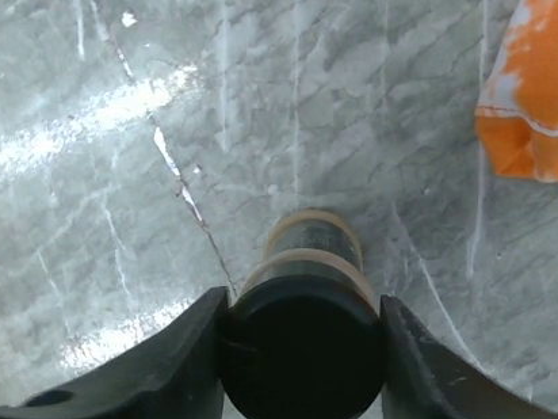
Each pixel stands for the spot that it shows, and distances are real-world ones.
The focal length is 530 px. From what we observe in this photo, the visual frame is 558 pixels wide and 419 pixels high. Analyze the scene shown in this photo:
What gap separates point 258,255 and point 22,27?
0.409 feet

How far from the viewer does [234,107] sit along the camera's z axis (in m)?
0.217

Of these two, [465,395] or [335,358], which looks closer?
[465,395]

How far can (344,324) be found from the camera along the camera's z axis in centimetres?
12.0

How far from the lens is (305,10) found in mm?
210

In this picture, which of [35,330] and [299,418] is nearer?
[299,418]

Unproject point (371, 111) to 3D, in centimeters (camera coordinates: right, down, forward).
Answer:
(3.8, -4.0, 21.6)

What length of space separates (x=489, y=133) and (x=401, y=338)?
128 millimetres

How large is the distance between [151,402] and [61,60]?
0.176 metres

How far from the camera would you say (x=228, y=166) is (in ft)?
0.724

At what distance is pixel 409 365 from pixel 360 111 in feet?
0.466

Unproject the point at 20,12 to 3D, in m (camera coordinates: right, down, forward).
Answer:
(-0.096, -0.073, 0.212)

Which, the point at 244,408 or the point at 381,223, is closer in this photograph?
the point at 244,408

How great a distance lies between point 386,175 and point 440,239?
37 mm

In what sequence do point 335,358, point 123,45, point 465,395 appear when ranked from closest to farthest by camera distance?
1. point 465,395
2. point 335,358
3. point 123,45

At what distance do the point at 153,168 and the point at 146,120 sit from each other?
1.9 centimetres

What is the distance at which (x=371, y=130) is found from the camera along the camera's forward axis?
0.218 metres

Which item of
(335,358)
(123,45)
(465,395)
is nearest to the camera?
(465,395)

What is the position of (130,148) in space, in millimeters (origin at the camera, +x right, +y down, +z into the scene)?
(-59, -24, 220)

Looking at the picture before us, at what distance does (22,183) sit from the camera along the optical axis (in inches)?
8.77

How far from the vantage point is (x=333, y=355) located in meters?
0.121

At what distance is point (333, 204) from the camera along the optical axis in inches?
8.76

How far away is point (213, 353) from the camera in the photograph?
0.098 m
